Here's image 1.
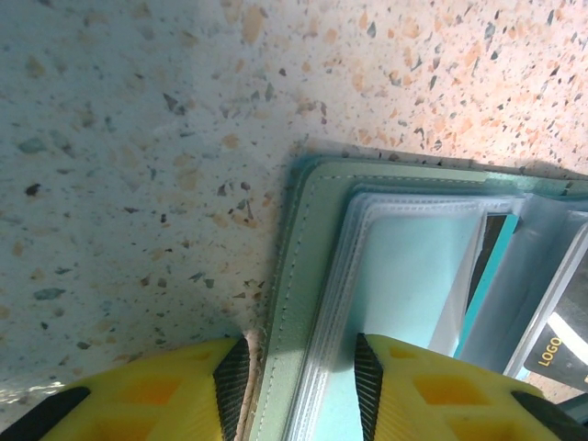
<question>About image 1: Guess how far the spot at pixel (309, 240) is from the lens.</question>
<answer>3.2 inches</answer>
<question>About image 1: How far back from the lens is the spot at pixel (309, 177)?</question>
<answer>3.0 inches</answer>
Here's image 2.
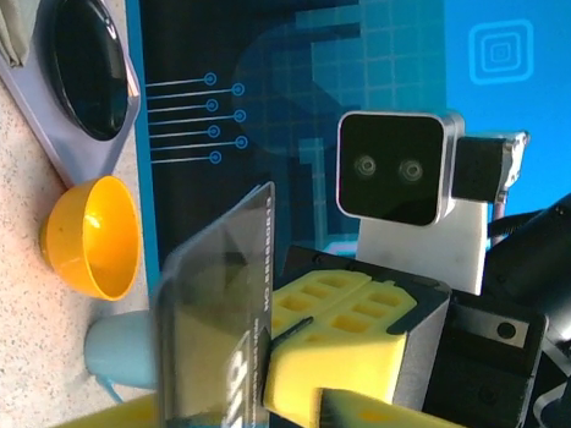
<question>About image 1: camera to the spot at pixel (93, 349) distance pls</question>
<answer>2.9 inches</answer>
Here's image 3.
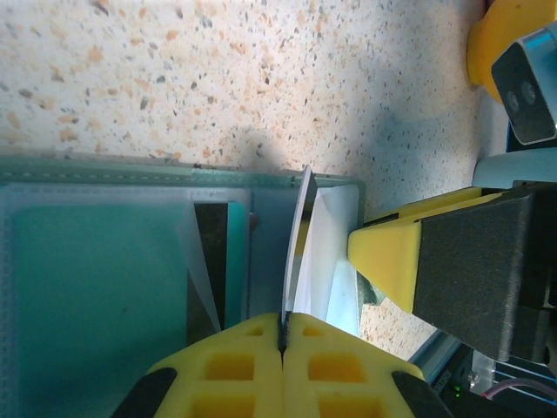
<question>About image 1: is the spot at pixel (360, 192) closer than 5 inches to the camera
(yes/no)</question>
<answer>yes</answer>
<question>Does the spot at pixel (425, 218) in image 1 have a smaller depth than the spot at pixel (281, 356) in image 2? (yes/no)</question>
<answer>yes</answer>
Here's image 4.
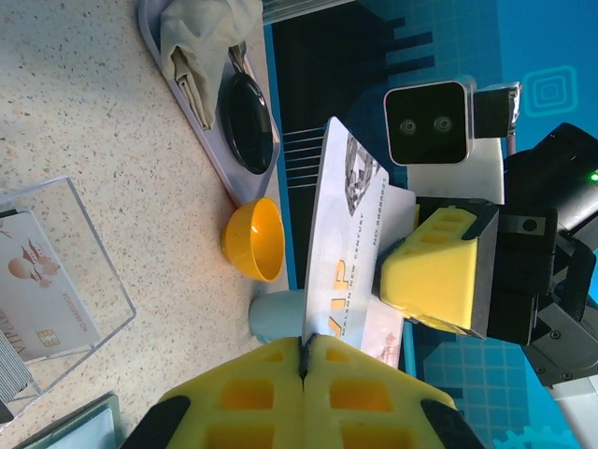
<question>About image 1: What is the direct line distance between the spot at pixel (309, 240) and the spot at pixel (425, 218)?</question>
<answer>1.2 inches</answer>
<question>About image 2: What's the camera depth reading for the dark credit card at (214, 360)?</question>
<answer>3.0 inches</answer>
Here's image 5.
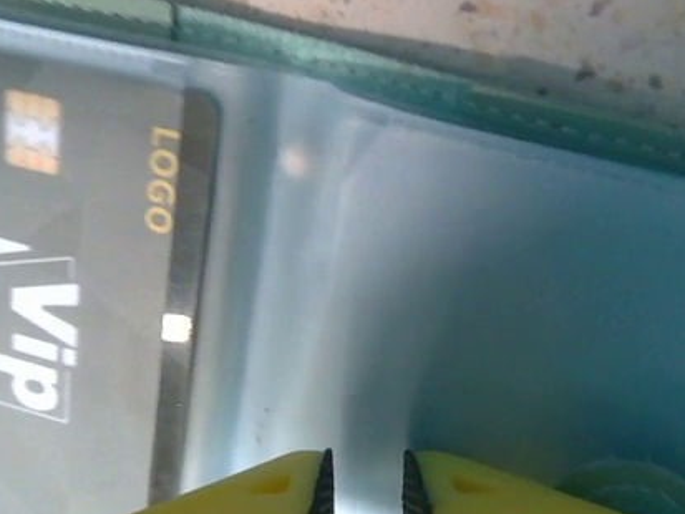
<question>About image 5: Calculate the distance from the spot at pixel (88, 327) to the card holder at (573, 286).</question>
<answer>2.8 inches</answer>
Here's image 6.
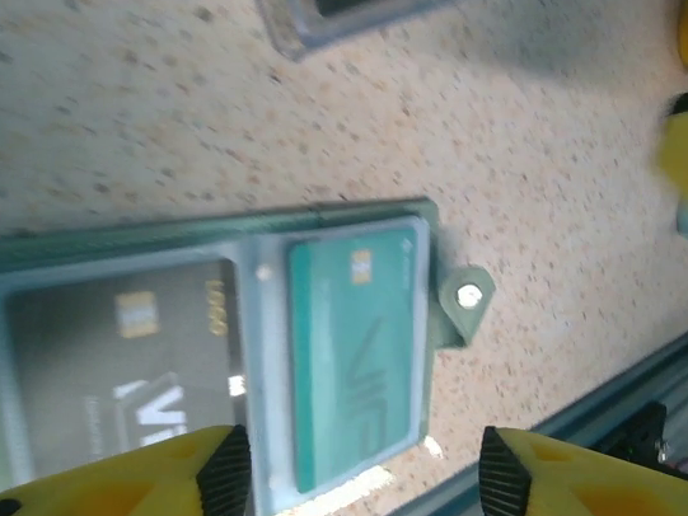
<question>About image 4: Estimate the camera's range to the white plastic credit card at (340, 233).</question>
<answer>4.0 inches</answer>
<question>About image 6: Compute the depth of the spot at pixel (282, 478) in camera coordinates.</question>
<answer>6.3 inches</answer>
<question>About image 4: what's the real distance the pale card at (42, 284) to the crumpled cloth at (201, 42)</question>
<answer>12.4 inches</answer>
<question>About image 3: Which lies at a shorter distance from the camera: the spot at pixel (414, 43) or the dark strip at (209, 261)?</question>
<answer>the dark strip at (209, 261)</answer>
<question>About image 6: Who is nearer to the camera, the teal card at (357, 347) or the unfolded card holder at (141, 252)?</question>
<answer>the unfolded card holder</answer>
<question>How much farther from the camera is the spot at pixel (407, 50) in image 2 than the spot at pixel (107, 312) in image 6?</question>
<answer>20.9 inches</answer>
